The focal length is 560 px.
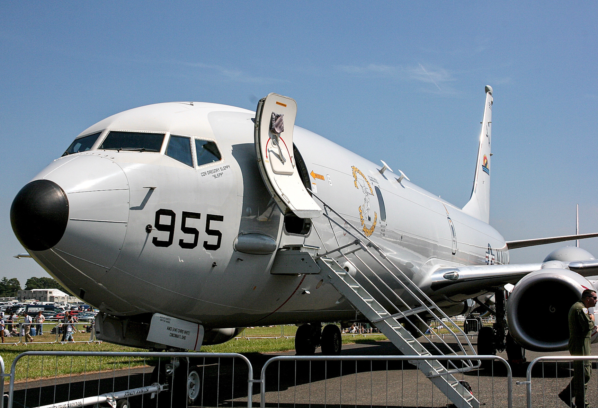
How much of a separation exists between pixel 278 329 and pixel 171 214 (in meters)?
31.9

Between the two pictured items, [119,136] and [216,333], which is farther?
[216,333]

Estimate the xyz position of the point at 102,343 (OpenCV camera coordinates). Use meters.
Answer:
(-7.13, 5.07, 20.18)

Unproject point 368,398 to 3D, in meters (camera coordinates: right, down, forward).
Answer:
(1.04, 2.91, 8.33)

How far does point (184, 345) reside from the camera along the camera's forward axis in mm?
6867

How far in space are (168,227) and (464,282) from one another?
7.88 m

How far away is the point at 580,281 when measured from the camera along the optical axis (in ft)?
32.2

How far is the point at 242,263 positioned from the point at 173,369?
1.52 metres

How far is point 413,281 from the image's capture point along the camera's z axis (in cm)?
1197

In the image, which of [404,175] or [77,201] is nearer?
[77,201]

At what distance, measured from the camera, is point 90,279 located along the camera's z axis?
6033 mm

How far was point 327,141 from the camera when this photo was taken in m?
10.2

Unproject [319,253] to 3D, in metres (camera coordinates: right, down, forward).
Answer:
(0.30, 0.74, 8.37)

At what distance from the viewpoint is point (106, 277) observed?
19.9 ft

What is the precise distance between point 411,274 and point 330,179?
3801 millimetres

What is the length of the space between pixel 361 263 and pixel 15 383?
22.0 feet

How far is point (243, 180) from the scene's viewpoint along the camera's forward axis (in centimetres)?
723

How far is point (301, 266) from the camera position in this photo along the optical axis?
7.53 meters

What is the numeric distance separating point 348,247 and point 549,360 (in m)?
3.88

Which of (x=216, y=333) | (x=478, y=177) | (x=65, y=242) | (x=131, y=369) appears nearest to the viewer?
(x=65, y=242)

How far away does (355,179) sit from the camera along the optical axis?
32.5 ft

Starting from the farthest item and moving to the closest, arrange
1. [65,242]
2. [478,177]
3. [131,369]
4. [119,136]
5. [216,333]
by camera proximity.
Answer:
[478,177] > [131,369] > [216,333] > [119,136] > [65,242]
